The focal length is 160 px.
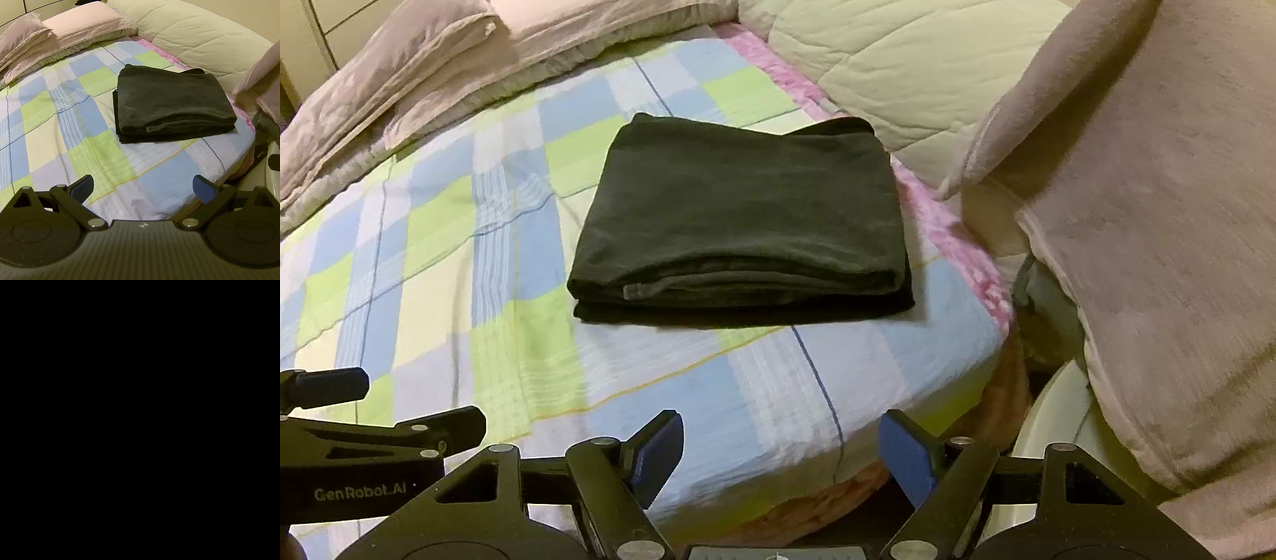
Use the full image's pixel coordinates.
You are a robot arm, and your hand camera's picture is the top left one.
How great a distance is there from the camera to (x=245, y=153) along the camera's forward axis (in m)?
0.448

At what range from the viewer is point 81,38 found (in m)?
0.670

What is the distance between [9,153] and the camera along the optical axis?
0.441m

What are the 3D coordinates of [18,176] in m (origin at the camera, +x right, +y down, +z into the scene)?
(-0.391, 0.114, 0.396)

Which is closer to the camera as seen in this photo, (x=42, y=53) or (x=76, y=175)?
(x=76, y=175)

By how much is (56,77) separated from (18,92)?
0.700ft

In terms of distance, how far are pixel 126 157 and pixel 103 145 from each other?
7.6 centimetres

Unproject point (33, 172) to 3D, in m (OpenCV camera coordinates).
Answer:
(-0.326, 0.099, 0.407)

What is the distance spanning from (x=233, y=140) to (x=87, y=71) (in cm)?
64.2

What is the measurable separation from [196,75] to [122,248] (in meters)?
0.565

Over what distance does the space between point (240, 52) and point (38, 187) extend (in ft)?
2.626

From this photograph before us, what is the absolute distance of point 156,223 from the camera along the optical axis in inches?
2.45

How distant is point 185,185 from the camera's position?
1.268 ft

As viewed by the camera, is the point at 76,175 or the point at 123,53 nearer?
the point at 76,175

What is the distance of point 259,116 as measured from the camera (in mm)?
452

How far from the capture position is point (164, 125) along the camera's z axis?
0.415 meters

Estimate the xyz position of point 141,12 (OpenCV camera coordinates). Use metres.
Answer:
(0.003, -0.736, 0.710)

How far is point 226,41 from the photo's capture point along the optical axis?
1.504 feet

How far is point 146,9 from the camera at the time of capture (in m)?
0.684

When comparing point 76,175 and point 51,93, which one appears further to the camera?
point 51,93

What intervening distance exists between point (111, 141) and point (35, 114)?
14.01 inches
